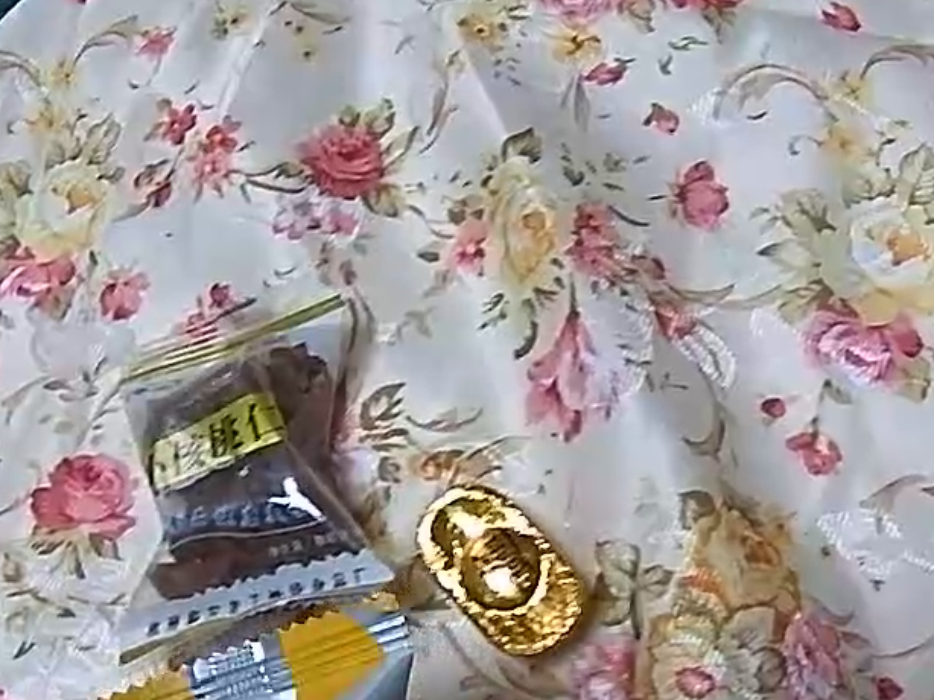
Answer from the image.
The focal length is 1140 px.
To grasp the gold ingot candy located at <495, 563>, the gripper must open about 22 mm.
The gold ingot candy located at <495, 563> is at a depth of 222 mm.
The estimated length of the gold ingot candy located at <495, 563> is 38 mm.
